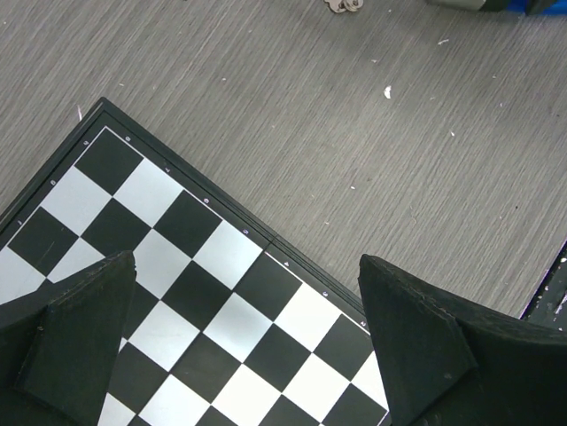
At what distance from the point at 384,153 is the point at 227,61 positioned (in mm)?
144

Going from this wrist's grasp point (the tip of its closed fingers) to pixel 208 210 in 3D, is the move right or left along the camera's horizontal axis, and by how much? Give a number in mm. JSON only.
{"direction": "left", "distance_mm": 38}

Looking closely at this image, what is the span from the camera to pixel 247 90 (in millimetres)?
299

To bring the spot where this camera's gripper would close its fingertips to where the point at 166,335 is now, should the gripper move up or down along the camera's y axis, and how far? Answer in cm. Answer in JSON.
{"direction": "down", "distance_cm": 6.7}

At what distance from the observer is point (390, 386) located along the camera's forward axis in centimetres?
12.0

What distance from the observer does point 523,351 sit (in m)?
0.063

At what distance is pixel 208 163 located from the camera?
291 millimetres

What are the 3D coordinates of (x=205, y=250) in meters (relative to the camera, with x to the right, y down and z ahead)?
(-0.056, 0.027, 0.267)

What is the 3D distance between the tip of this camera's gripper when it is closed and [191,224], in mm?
129

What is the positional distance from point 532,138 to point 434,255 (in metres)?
0.130

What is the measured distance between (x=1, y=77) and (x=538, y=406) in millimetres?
353

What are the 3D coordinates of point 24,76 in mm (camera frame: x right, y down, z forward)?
(-197, -103, 273)

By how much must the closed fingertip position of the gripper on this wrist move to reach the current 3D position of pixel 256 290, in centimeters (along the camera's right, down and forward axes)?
(-0.4, 3.6, 12.3)

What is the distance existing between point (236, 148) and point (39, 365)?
0.761ft

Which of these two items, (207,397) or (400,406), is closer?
(400,406)

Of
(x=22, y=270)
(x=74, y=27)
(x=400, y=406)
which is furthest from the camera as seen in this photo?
(x=74, y=27)

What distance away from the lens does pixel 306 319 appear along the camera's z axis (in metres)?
0.276

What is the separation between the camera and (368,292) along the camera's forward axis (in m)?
0.139

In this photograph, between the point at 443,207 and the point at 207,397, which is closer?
the point at 207,397

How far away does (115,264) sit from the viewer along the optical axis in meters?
0.125

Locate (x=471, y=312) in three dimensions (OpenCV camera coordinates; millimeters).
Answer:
(43, 23, 90)

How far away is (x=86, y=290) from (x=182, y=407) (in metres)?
0.195

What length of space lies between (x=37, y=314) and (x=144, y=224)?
7.35 inches

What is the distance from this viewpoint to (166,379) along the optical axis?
0.848ft

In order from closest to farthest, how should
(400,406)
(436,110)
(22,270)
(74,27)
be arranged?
1. (400,406)
2. (22,270)
3. (74,27)
4. (436,110)

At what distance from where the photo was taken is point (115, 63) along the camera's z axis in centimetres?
28.4

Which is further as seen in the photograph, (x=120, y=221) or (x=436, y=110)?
(x=436, y=110)
